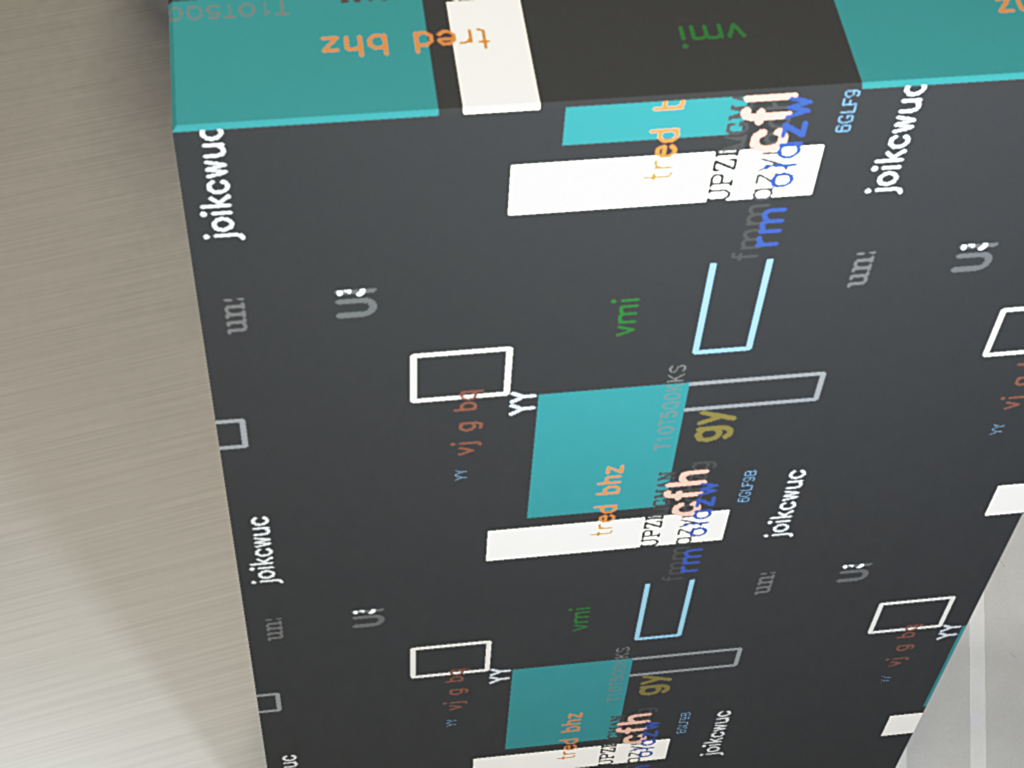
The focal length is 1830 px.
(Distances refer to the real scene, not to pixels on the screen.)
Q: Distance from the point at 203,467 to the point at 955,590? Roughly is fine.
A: Roughly 279 mm in a straight line.
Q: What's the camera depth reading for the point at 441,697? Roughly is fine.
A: 503 mm.
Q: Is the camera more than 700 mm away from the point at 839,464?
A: No
